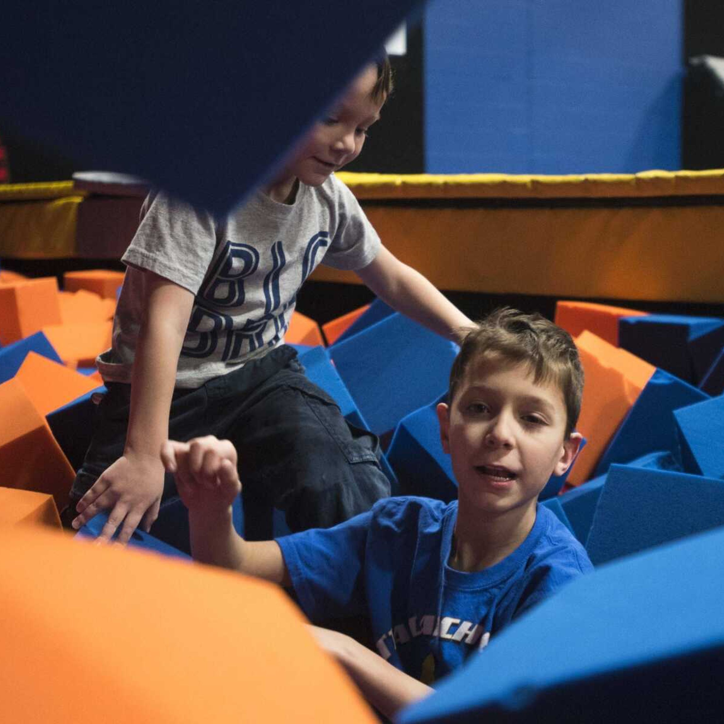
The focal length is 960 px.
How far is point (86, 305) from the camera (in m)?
2.518
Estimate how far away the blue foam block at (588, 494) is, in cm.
117.7
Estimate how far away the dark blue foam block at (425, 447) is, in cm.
120.0
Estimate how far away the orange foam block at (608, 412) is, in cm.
145.4
